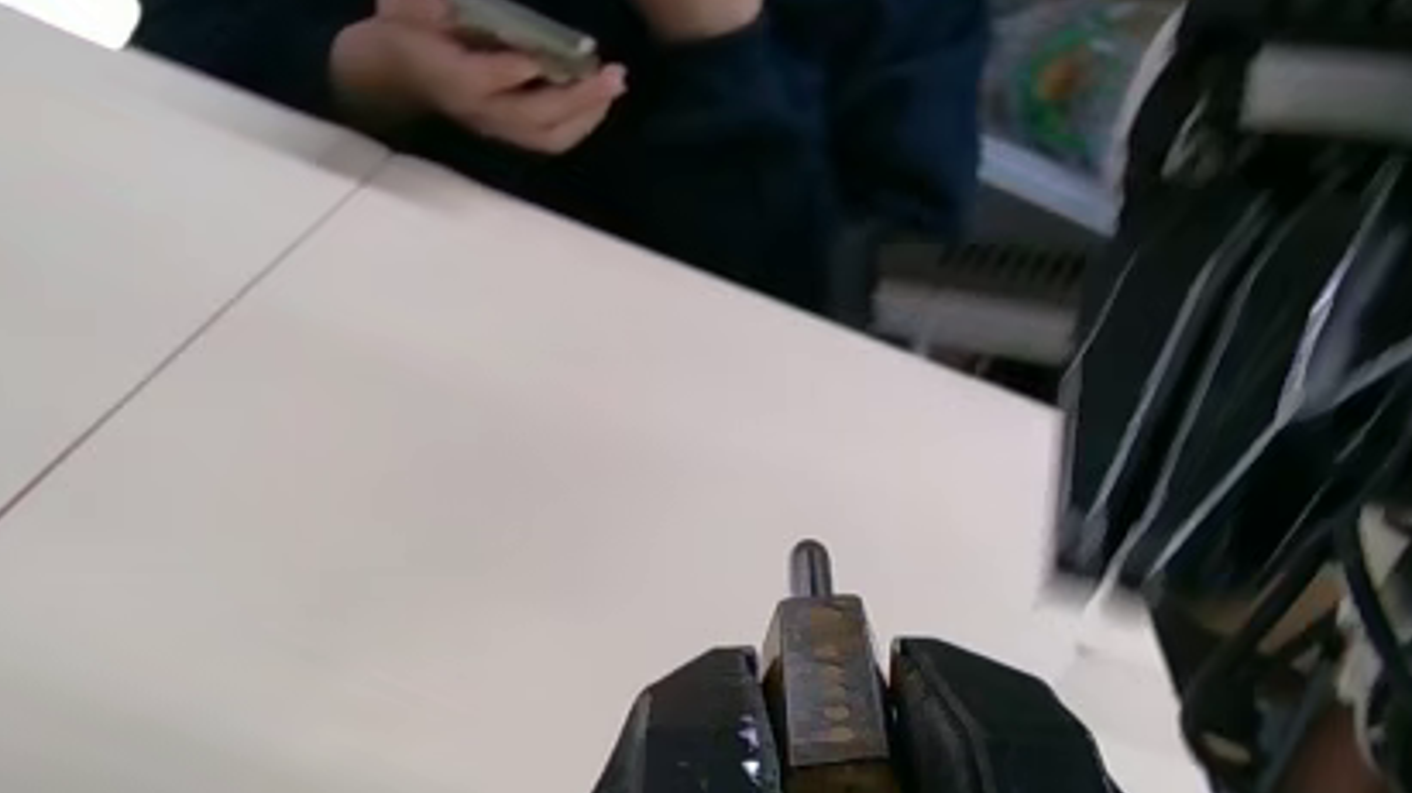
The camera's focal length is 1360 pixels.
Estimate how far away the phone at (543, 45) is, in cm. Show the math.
Actual size ≈ 7.3 cm
Edge pixels: (450, 3), (596, 70)
Size in pixels = √((596 − 450)² + (70 − 3)²) = 161 px
Depth = focal length × actual size / size in pixels = 1360 × 7.3 / 161 = 61.7 cm
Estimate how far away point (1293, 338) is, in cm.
11.0
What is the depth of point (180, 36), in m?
0.748
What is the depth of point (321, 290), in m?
0.510
